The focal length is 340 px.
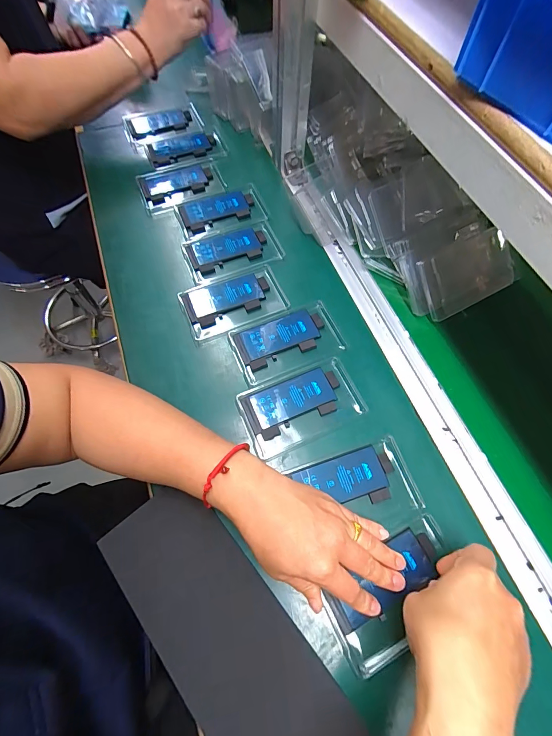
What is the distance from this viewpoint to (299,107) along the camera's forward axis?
0.479 metres

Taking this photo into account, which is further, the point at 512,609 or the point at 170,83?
the point at 170,83

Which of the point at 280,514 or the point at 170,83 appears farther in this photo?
the point at 170,83

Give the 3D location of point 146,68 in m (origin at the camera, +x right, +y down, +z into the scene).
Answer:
(-0.197, -0.456, 0.511)

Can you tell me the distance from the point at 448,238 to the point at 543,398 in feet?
0.785

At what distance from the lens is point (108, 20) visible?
1.945 feet

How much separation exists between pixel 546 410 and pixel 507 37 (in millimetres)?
400

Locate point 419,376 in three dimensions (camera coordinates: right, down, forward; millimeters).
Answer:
(174, 10, 405)

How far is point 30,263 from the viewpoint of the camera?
743 mm

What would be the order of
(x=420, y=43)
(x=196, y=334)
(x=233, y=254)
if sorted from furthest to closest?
(x=233, y=254)
(x=196, y=334)
(x=420, y=43)

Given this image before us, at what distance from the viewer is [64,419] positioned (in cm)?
29.9

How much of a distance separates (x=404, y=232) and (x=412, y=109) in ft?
0.529

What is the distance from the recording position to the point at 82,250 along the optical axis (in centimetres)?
70.3

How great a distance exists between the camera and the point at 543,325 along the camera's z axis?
0.406m

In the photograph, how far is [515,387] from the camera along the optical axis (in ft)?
1.455

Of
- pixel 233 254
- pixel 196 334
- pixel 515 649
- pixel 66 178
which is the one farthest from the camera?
pixel 66 178

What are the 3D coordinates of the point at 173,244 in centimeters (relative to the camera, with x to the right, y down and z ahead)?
(-14.4, -17.4, 47.2)

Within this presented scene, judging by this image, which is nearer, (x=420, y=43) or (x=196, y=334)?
(x=420, y=43)

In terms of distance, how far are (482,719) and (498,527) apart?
0.190 meters

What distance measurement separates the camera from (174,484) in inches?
11.86

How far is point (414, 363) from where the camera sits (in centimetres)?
40.8

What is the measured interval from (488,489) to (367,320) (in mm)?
229

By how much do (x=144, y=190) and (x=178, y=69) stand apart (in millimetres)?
268
